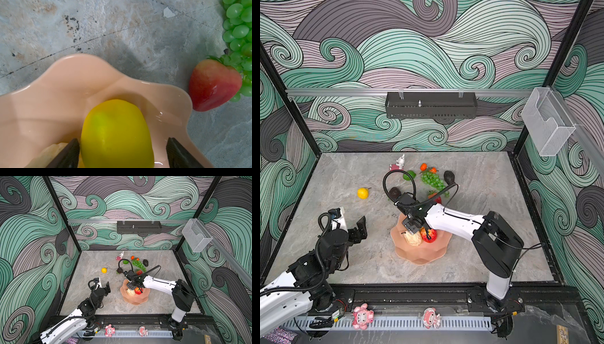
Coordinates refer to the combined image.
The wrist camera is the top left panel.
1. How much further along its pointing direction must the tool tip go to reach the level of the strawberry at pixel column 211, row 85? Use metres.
0.065 metres.
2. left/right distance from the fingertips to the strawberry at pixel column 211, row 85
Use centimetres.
11.5 centimetres right.
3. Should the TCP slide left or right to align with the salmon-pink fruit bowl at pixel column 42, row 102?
Left.
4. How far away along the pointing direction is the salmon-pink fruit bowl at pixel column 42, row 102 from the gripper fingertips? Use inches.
0.8 inches.
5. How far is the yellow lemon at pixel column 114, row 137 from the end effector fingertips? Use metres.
0.010 metres.
